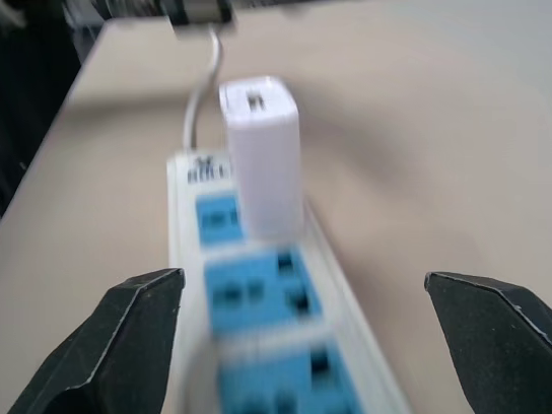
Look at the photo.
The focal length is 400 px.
### gripper aperture needed for the charger (centimeters)? Digits only.
2.4

### What is the real-world size of the charger at its longest (centimeters)? Digits only.
5.9

### Give me the range from the camera to the charger. In centimeters, please. Digits only.
13.4

